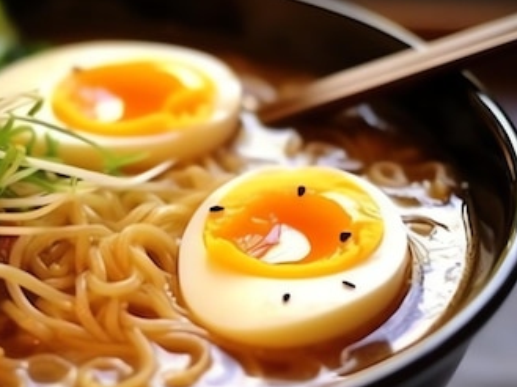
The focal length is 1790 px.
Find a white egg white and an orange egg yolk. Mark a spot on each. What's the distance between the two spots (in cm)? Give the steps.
White egg white: at (126, 145), depth ≈ 39.3 cm
Orange egg yolk: at (293, 225), depth ≈ 36.8 cm
Gap in the image plane ≈ 3.8 cm
Depth gap = 39.3 − 36.8 = 2.5 cm
Straight-line distance = √(gap in the image plane² + depth gap²) = √(3.8² + 2.5²) = 4.5 cm
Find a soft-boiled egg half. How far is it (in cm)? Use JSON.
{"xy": [126, 101], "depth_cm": 41.8}
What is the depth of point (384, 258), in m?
0.35
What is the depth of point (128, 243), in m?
0.36
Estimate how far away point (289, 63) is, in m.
0.44
